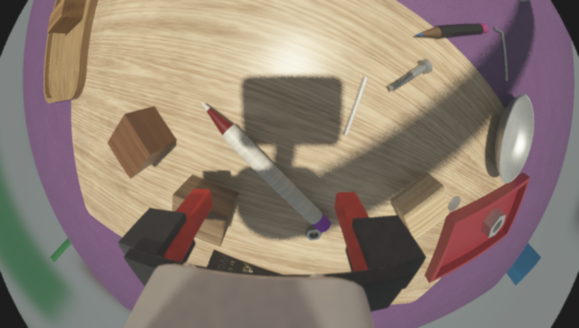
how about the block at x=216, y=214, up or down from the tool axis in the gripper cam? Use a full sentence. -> In the wrist camera frame, the gripper points at the block at x=216, y=214 by going down.
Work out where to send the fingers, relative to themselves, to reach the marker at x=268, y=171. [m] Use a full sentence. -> The end effector reaches the marker at x=268, y=171 with its fingertips after moving 0.005 metres left, 0.004 metres up and 0.030 metres forward.
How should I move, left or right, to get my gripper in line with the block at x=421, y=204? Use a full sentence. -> Measured against the claw, the block at x=421, y=204 lies right.
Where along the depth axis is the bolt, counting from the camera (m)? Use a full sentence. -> Looking through the camera, the bolt is about 0.107 metres away.
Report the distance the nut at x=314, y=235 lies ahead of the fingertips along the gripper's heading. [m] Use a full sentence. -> In the pointing direction, the distance still to close between the jaws and the nut at x=314, y=235 is 0.040 metres.
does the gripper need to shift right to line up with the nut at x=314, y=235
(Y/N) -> Y
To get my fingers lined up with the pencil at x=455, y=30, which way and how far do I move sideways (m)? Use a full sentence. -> The sideways correction needed to align the end effector with the pencil at x=455, y=30 is 0.143 metres right.
